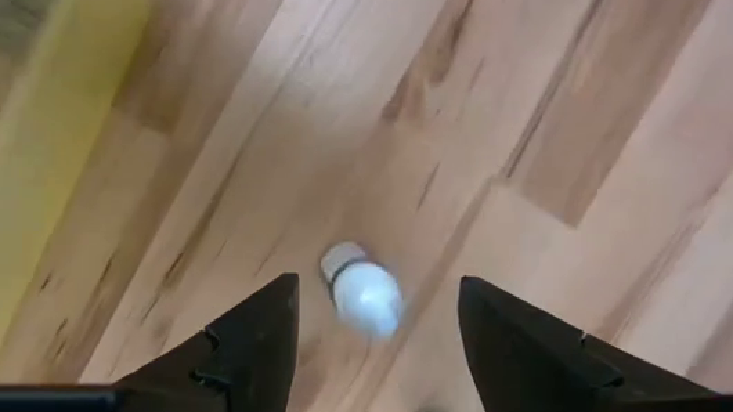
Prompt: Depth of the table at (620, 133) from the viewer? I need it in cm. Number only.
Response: 17.2

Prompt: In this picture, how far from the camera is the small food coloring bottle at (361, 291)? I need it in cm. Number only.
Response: 11.6

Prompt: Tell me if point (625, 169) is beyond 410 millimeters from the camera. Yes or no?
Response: No

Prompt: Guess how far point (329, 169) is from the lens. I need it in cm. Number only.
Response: 14.8

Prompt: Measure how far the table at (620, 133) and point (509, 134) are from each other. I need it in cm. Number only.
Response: 4.6

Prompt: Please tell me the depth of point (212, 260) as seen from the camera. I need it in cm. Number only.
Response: 14.3

